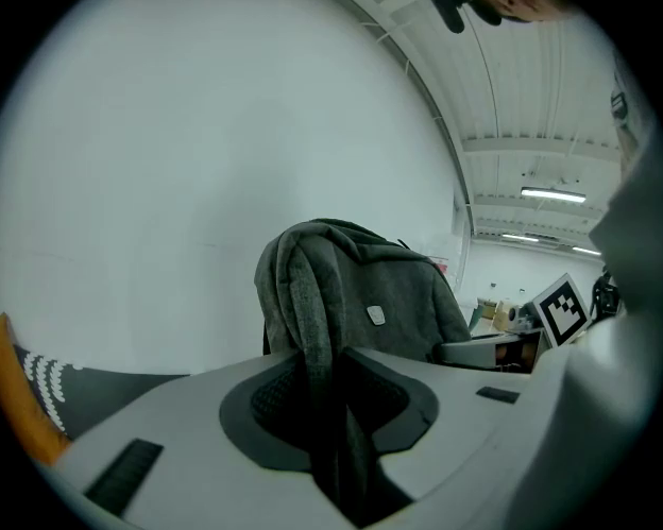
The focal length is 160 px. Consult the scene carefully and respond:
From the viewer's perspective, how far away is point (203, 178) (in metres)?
0.29

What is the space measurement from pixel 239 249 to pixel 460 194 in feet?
12.05

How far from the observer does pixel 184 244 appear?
0.29 meters

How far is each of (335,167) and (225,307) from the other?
0.58m

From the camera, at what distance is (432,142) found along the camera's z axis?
120.9cm

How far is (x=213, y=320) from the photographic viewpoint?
0.36 meters

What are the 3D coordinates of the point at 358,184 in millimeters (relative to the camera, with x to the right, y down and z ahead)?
(114, -340, 626)

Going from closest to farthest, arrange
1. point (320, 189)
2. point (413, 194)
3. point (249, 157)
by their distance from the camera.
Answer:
point (249, 157) < point (320, 189) < point (413, 194)

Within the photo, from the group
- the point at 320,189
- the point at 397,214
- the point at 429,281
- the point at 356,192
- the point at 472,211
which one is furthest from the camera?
the point at 472,211

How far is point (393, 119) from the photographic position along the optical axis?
73.9 cm

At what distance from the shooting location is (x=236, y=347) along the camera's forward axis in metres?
0.41

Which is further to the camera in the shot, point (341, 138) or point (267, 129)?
point (341, 138)

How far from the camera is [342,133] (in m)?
0.53

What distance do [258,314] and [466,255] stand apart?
5.79 meters

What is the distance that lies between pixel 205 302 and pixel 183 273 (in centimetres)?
9.1

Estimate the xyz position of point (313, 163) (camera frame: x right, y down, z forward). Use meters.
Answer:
(-0.058, -0.341, 0.479)

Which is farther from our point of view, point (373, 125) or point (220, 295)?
point (373, 125)

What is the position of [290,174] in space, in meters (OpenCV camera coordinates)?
(-0.123, -0.273, 0.437)

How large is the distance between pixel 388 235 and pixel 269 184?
639 millimetres

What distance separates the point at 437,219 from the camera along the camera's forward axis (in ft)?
4.60

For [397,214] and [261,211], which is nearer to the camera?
[261,211]

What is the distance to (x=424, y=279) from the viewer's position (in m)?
0.19

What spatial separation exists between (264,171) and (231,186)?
0.332 feet
